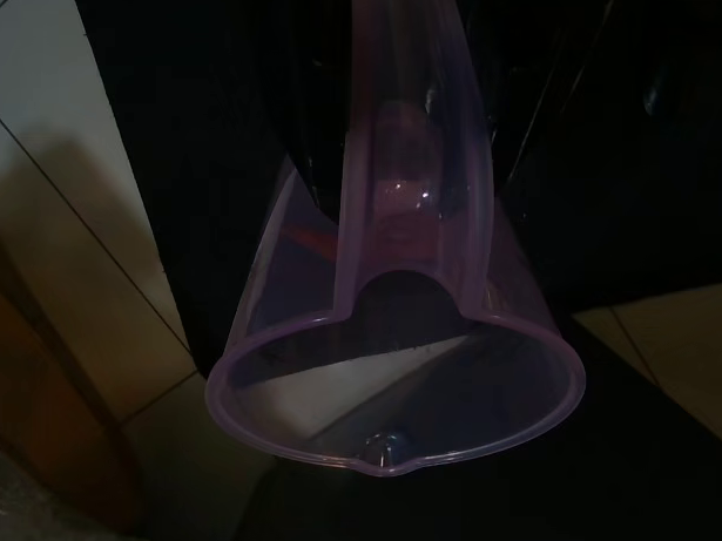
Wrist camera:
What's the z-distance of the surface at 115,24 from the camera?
62.7 cm
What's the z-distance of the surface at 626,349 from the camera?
71.9 cm
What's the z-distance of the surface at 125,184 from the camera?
67.1 cm
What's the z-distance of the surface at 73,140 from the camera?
66.1 cm
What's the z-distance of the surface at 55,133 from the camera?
65.8 cm
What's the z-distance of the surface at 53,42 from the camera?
63.6 cm
